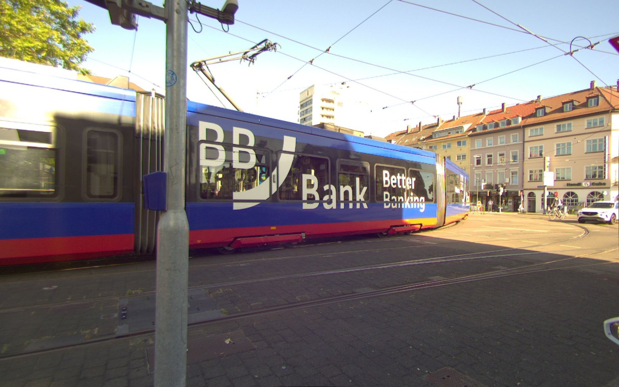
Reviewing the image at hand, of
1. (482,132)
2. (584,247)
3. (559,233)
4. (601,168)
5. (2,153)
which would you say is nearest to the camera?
(2,153)

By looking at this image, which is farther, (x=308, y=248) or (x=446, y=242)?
(x=446, y=242)

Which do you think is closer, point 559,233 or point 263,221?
point 263,221

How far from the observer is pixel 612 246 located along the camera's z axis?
9.39 meters

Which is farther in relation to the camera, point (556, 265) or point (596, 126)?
point (596, 126)

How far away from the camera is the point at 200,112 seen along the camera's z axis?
22.1 feet

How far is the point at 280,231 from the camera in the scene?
815 centimetres

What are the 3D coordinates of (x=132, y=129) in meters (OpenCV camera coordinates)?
(-3.36, -1.20, 5.95)

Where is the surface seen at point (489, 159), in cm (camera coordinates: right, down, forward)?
(3447, -673, 6174)

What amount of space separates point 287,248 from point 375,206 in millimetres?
3792

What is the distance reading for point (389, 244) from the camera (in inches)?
365

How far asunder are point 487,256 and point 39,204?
9045 mm

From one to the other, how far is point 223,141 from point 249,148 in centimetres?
69

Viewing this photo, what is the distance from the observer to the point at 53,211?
208 inches

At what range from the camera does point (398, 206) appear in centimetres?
1154

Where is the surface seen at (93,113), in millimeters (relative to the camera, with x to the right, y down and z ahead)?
(-3830, -1398, 5576)

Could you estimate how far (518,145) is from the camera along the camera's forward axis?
5529 cm

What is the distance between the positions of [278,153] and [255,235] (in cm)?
206

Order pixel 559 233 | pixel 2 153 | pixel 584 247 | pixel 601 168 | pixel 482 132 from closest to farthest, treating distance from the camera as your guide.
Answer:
pixel 2 153 < pixel 584 247 < pixel 559 233 < pixel 601 168 < pixel 482 132

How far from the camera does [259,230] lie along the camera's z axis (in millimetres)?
7672

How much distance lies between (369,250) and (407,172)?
4.99 meters

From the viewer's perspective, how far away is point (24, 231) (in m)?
5.09

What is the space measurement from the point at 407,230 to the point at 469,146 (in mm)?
58269
